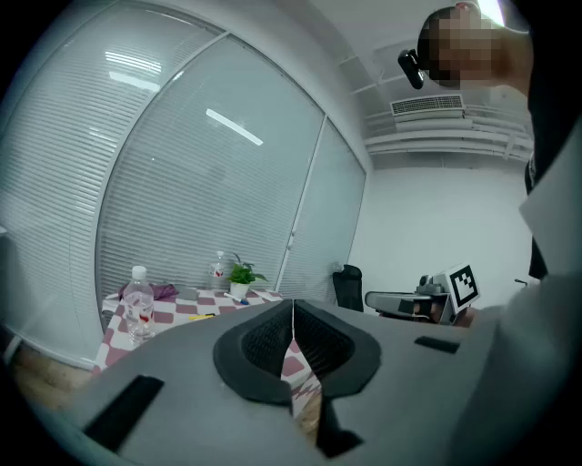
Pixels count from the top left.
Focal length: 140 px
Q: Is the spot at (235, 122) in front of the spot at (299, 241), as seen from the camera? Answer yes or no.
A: yes
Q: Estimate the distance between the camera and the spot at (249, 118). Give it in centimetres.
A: 68.1 centimetres
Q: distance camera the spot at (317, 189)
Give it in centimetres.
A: 118.4 centimetres
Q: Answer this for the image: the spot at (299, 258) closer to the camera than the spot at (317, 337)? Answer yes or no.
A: no
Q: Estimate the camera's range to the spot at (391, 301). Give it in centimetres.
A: 18.2 centimetres
